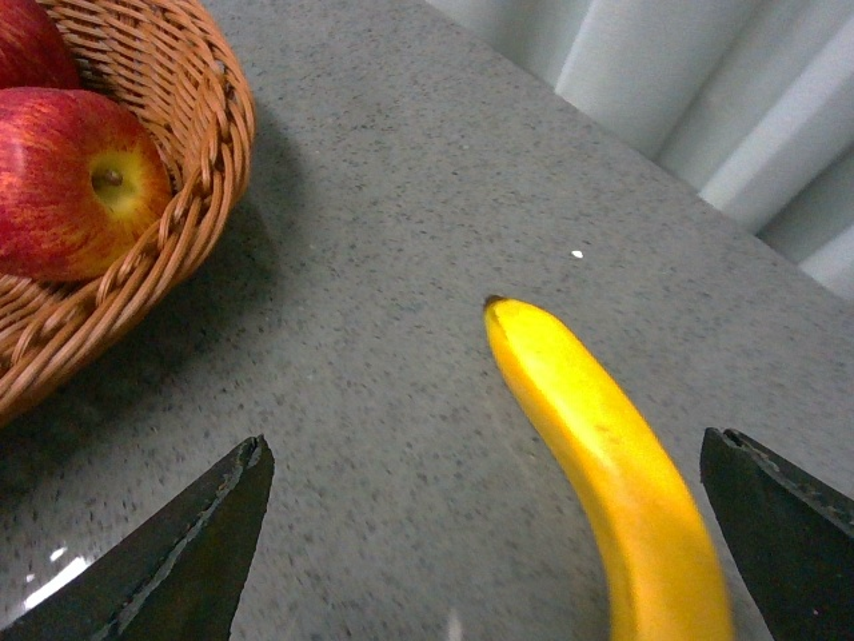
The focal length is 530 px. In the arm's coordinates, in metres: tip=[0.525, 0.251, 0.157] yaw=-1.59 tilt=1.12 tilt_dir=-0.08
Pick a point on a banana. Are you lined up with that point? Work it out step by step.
Banana: at (602, 453)
Where the gripper would land if lowered vertically: (401, 566)
Offset right in the picture ≈ 0.071 m
Offset up in the picture ≈ 0.035 m
Picture right, in the arm's axes = (cos(yaw), sin(yaw)) = (cos(-1.59), sin(-1.59)) = (-0.019, -1.000)
Picture up, in the arm's axes = (-sin(yaw), cos(yaw)) = (1.000, -0.019)
Move = offset right × picture right + offset up × picture up = 0.071 × (-0.019, -1.000) + 0.035 × (1.000, -0.019) = (0.034, -0.072) m
Target = tip + move = (0.525, 0.251) + (0.034, -0.072) = (0.559, 0.179) m
Length of the move = √(0.034² + (-0.072)²) = 0.080 m
Lined up (within 0.02 m)? 0.080 ≥ 0.02, so no
